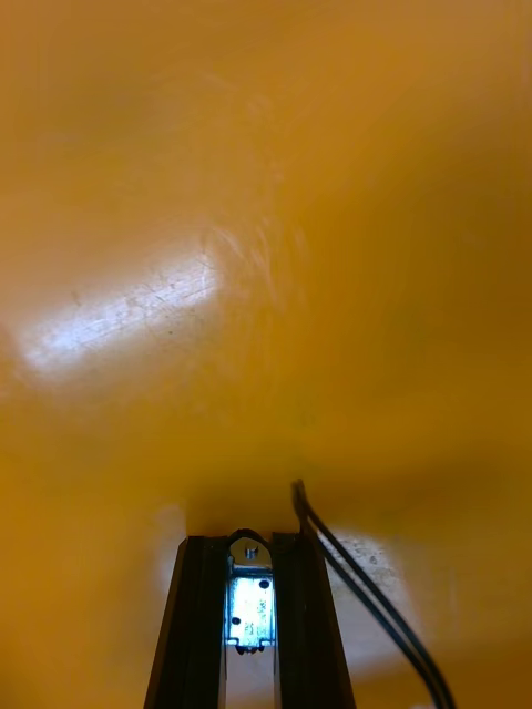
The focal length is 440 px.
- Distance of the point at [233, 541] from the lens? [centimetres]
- Roughly 9.7 cm
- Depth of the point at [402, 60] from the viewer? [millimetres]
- Roughly 78 mm
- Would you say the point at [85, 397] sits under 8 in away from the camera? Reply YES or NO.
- YES
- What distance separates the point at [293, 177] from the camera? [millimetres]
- Roughly 84 mm
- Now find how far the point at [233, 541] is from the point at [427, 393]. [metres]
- Roughly 0.053 m
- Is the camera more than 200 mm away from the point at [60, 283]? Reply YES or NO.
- NO
